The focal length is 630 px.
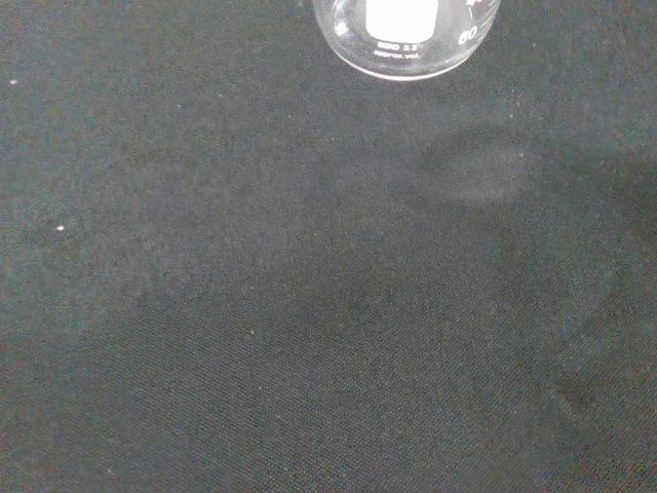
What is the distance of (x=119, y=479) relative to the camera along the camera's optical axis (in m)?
0.160

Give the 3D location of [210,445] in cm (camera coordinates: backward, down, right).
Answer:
(-16.4, 5.2, -3.1)

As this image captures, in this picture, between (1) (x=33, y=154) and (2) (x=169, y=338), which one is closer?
(2) (x=169, y=338)

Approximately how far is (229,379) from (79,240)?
0.216ft

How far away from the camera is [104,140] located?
212 millimetres

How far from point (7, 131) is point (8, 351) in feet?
0.262

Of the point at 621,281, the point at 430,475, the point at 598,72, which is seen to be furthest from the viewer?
the point at 598,72

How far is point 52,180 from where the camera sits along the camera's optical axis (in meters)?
0.204

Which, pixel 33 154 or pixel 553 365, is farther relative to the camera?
pixel 33 154

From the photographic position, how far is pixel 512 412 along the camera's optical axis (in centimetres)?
16.8

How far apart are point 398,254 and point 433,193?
0.025 metres

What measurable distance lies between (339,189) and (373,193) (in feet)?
0.036

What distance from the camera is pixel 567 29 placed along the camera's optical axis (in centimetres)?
23.6

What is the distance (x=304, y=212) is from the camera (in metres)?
0.199

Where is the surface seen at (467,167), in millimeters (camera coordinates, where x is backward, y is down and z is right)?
(-206, -26, 45)

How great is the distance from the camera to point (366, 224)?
0.644 ft

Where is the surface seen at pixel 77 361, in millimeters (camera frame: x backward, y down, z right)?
(-175, 32, -70)

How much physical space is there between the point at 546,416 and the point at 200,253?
0.357 feet

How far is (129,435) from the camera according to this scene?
0.165 metres

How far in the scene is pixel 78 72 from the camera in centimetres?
22.6

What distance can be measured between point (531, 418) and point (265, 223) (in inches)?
3.75

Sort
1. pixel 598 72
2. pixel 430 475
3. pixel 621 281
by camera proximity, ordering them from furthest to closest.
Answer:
pixel 598 72 > pixel 621 281 > pixel 430 475
